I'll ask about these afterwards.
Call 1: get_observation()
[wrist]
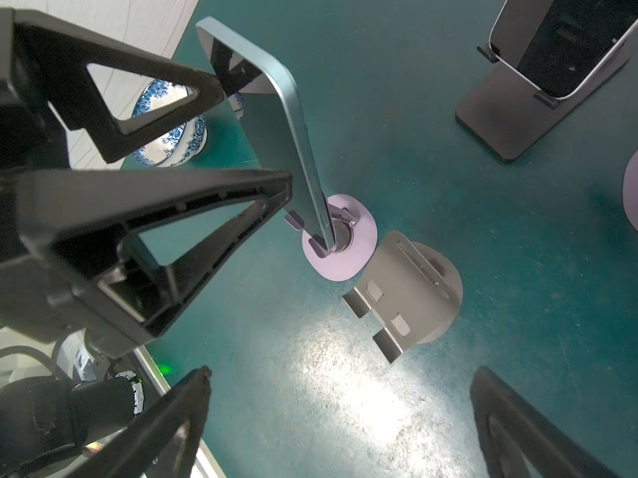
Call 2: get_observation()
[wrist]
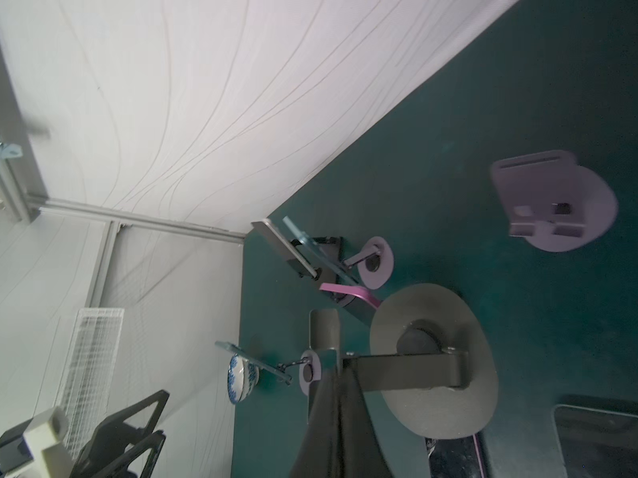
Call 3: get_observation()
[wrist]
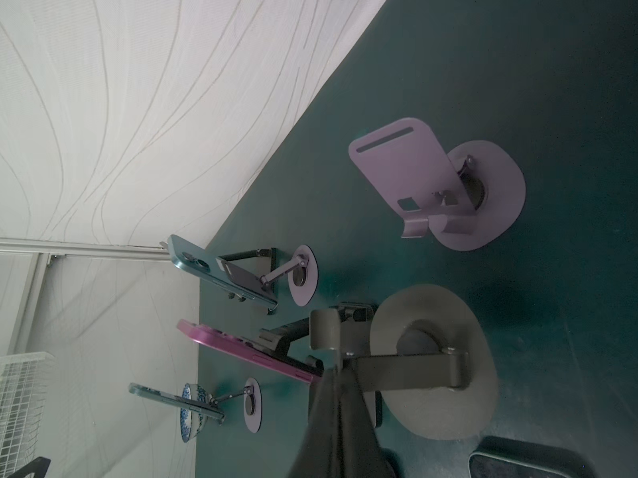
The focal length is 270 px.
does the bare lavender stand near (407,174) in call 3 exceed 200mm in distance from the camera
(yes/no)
no
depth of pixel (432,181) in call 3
approximately 161mm
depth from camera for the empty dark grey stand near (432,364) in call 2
approximately 134mm
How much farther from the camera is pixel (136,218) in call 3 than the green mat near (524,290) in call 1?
546mm
